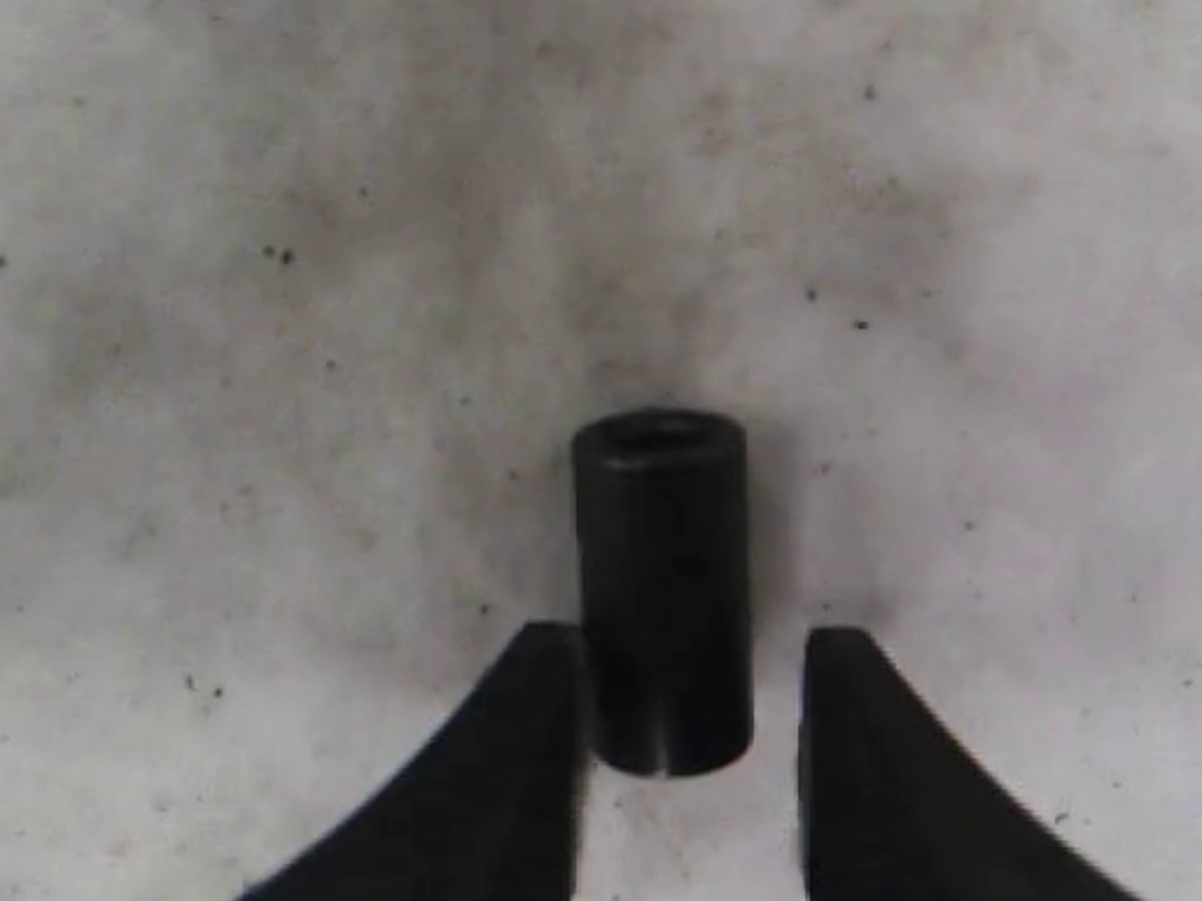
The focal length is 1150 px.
1. Before I go further, how long is the black sleeve?
A: 9 mm
B: 19 mm
C: 37 mm
D: 73 mm
C
2. Check whether the width of the black sleeve is under 40 mm.
A: No
B: Yes
B
3. Quick one: depth of the black sleeve?
A: 112 mm
B: 51 mm
A
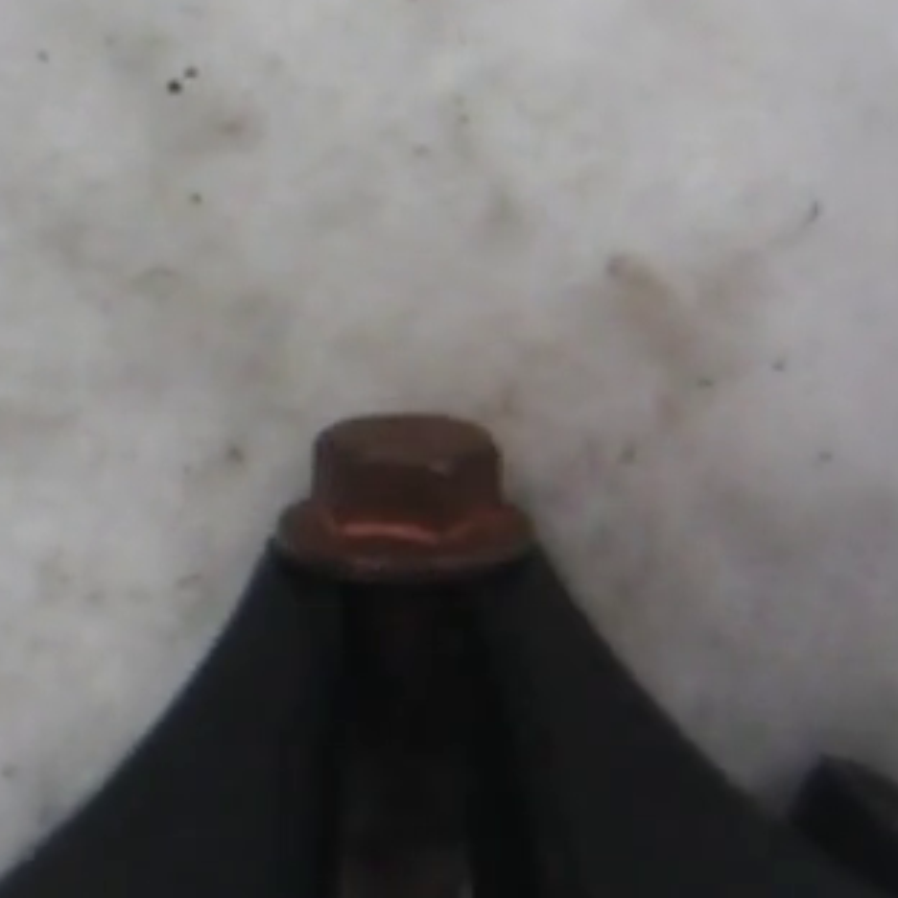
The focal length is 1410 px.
4. Check whether the width of the copper-coloured bolt is under 30 mm.
A: No
B: Yes
B
5. Quick one: depth of the copper-coloured bolt?
A: 233 mm
B: 109 mm
B
